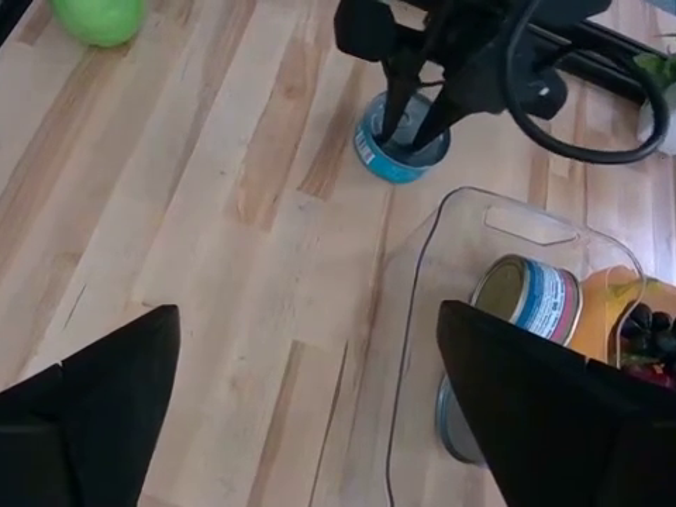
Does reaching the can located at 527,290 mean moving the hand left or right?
My answer: right.

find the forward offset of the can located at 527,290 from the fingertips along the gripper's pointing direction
That'd be 20.7 cm.

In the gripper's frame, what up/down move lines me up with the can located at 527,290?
The gripper should go 8.8 cm down.

